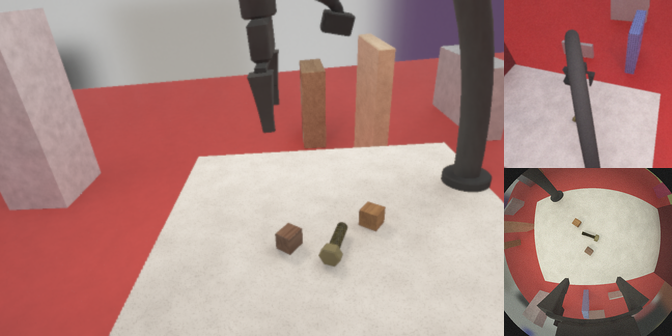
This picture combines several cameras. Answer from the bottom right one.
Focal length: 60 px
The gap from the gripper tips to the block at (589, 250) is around 210 millimeters.
